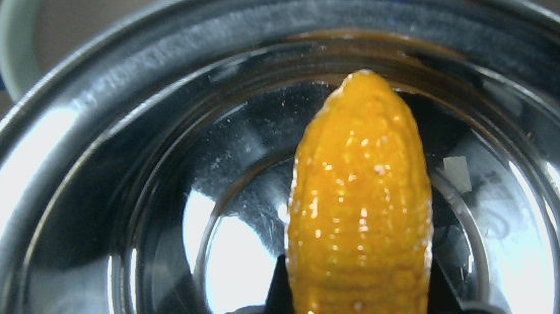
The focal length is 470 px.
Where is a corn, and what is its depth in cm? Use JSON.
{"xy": [359, 256], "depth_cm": 11.6}
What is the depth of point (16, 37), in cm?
14.3
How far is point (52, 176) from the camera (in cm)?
13.9
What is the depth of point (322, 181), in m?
0.120
